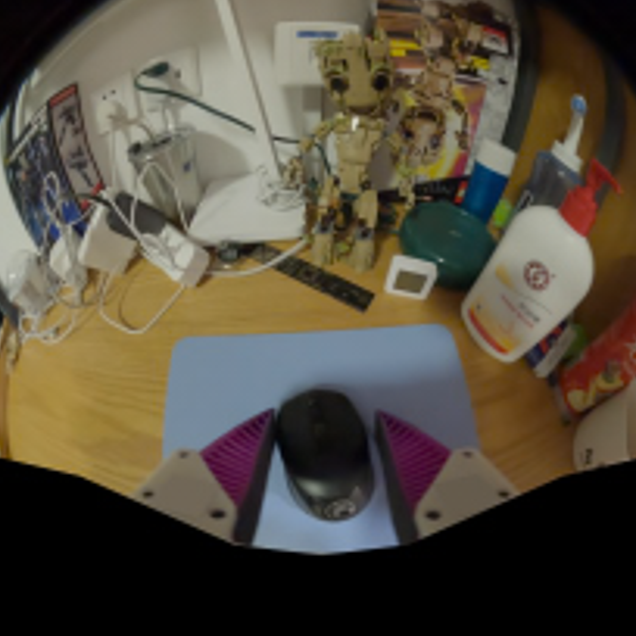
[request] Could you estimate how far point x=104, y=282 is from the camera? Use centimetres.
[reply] 28.4 cm
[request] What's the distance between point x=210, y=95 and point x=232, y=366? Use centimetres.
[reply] 33.2 cm
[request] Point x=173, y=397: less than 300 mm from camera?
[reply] Yes
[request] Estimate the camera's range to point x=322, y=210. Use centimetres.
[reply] 24.8 cm
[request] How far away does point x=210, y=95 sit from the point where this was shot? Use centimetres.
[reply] 23.7 cm
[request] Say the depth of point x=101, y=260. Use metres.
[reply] 0.248 m
